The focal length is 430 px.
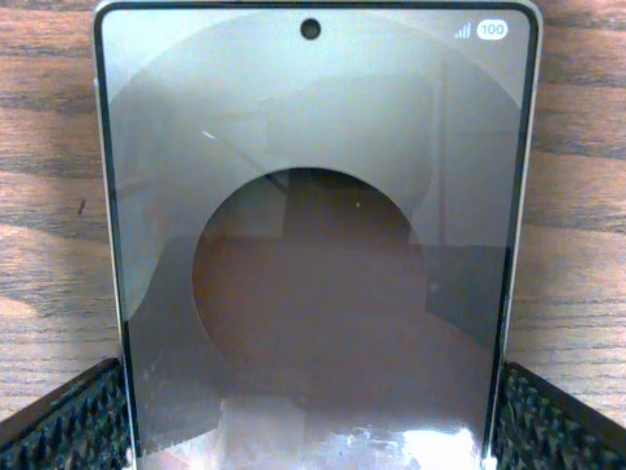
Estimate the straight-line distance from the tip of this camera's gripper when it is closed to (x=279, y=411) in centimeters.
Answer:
1.0

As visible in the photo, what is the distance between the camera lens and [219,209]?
0.081m

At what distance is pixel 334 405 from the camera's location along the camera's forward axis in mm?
90

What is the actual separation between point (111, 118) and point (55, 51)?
0.067 feet

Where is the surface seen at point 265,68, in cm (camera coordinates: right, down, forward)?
(-0.8, -2.9, 7.5)

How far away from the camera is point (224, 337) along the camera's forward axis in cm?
8.7

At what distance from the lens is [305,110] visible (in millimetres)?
76

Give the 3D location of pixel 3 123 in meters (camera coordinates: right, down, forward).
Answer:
(-0.063, -0.023, 0.086)

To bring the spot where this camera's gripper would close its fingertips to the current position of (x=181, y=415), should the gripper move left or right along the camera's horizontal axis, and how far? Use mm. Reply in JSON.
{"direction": "left", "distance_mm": 29}

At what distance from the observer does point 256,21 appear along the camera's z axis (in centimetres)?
7.3

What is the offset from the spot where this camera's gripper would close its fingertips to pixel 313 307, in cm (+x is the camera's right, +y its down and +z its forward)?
(-0.1, -1.9, -1.0)

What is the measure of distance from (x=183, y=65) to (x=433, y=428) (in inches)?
3.46

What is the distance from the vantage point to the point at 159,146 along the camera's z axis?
79mm

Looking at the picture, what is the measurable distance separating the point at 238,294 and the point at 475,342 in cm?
4.9

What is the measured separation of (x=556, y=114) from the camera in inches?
3.22

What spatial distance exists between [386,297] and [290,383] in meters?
0.027

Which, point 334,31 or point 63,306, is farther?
point 63,306

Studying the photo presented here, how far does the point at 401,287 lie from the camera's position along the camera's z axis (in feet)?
0.276

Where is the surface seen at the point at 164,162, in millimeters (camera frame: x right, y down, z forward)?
(-27, -13, 79)

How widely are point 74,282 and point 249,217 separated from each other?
0.143 ft

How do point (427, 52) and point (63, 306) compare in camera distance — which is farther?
point (63, 306)

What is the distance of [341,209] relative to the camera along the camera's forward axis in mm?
81
